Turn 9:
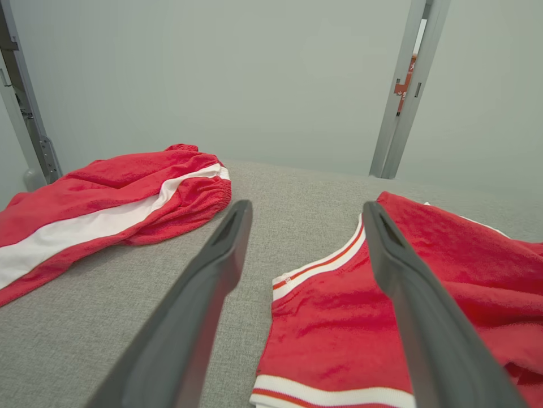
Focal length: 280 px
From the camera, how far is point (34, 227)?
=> approx. 0.259 metres
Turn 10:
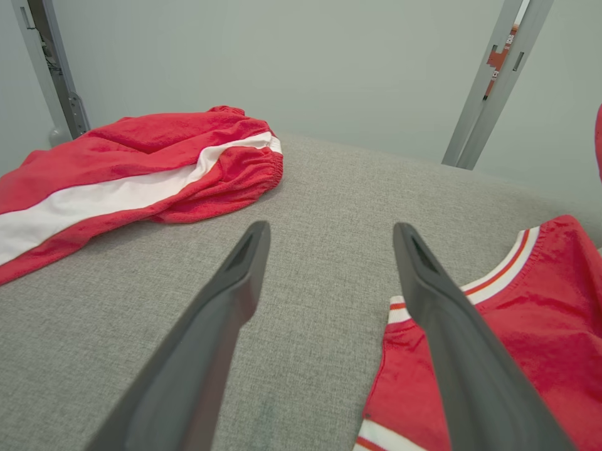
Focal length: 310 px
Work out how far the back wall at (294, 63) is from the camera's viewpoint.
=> approx. 0.648 metres
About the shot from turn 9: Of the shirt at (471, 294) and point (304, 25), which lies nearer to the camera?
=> the shirt at (471, 294)
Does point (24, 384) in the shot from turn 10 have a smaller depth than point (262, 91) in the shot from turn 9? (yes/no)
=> yes
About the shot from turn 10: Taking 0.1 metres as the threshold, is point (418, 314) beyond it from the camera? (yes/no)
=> no
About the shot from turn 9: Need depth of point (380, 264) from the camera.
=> approx. 0.081 metres
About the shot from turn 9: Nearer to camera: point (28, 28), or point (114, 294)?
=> point (114, 294)
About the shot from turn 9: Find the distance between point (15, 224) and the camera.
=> approx. 0.261 metres
